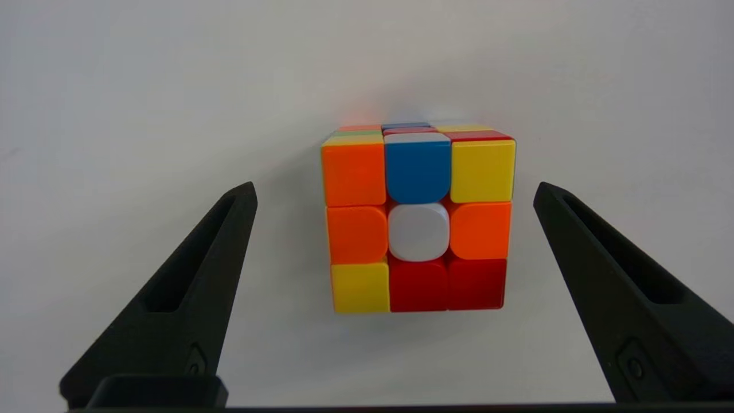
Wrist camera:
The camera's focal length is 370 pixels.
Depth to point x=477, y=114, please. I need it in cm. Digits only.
15.8

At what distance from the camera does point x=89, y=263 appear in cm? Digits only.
18.2

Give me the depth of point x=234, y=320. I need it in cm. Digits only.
19.0

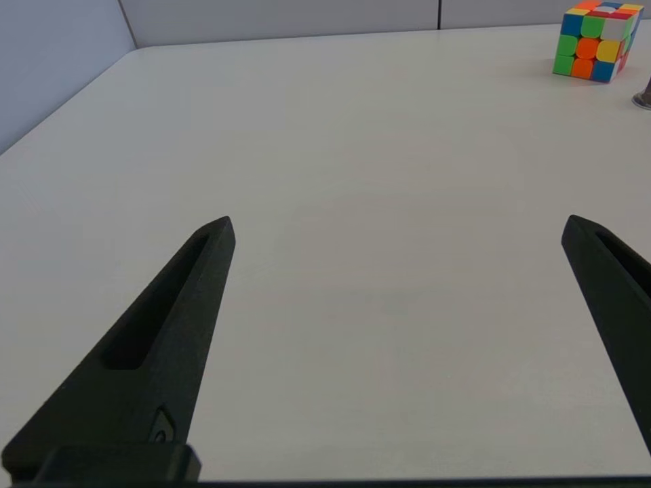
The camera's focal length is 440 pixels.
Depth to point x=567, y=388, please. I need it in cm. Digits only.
17.4

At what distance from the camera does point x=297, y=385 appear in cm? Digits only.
19.4

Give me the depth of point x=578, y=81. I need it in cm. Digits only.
40.5

